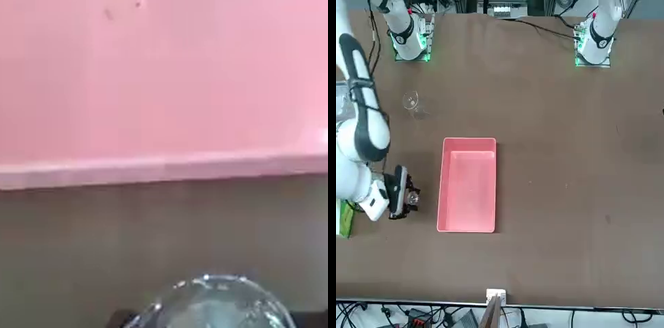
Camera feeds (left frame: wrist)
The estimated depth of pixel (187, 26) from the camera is 35.4 cm.
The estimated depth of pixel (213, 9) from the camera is 35.3 cm.
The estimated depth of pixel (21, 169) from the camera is 25.3 cm.
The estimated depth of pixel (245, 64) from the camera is 34.1 cm.
